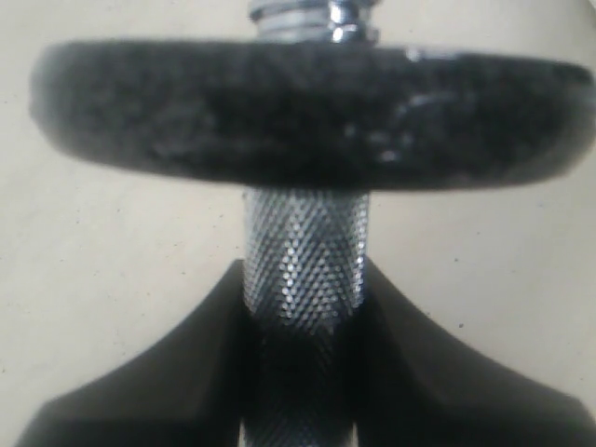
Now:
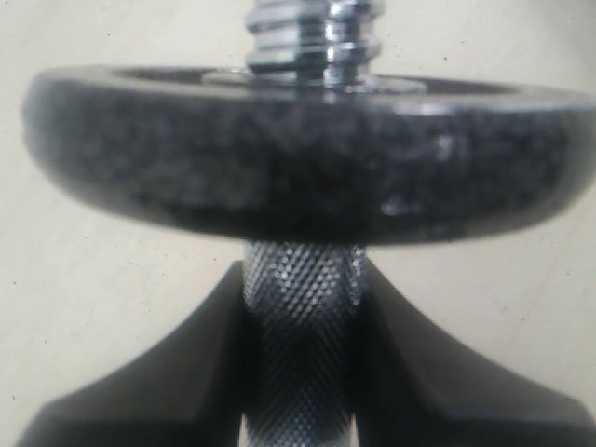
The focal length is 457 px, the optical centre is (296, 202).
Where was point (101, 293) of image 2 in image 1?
[71, 325]
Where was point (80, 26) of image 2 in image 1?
[82, 22]
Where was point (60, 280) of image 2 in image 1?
[26, 303]
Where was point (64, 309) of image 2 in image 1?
[28, 336]
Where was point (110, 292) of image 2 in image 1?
[81, 325]
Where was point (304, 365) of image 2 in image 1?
moved
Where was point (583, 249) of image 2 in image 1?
out of view
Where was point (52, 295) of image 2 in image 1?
[16, 318]
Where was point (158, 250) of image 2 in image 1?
[141, 285]
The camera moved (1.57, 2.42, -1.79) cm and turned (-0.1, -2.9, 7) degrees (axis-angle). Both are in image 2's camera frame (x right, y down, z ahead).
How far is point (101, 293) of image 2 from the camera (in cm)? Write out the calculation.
Same point in image 1: (71, 325)
Lens distortion: small
Corrected for the turn = (71, 325) rotated by (0.1, 2.9, -7) degrees = (115, 346)
Disparity in y = 346 - 293 = 53 px
Pixels from centre = 346 - 202 = 144 px
Depth = (focal length * move down - pixels from centre * move ahead) / disparity = (457 * 2.42 - 144 * (-1.79)) / 53 = (1105.94 - (-257.76)) / 53 = 1363.7 / 53 = 25.7 cm
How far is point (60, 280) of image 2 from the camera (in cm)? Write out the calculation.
Same point in image 1: (26, 303)
Lens distortion: small
Corrected for the turn = (26, 303) rotated by (0.1, 2.9, -7) degrees = (70, 329)
Disparity in y = 329 - 280 = 49 px
Pixels from centre = 329 - 202 = 127 px
Depth = (focal length * move down - pixels from centre * move ahead) / disparity = (457 * 2.42 - 127 * (-1.79)) / 49 = (1105.94 - (-227.33)) / 49 = 1333.27 / 49 = 27.2 cm
